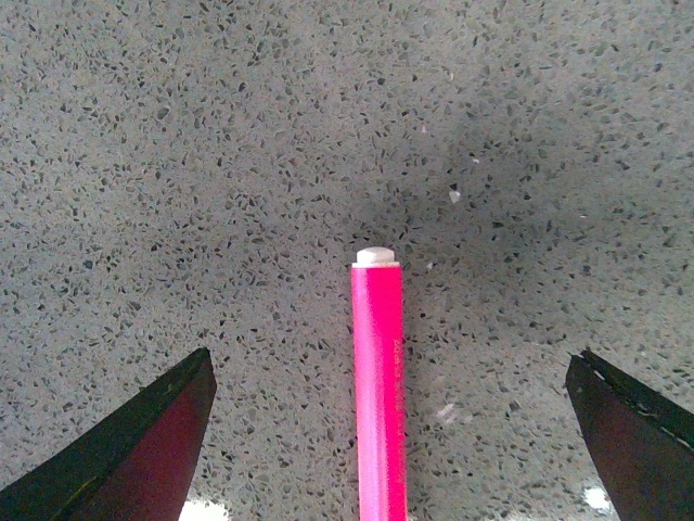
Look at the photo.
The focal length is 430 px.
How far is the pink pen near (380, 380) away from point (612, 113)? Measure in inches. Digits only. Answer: 4.3
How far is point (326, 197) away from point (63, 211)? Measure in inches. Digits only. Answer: 4.0
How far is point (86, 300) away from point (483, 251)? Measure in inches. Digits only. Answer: 5.7
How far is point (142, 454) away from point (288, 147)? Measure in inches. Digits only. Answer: 4.2
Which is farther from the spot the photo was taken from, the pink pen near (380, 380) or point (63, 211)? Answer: point (63, 211)
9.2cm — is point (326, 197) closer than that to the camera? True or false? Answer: False
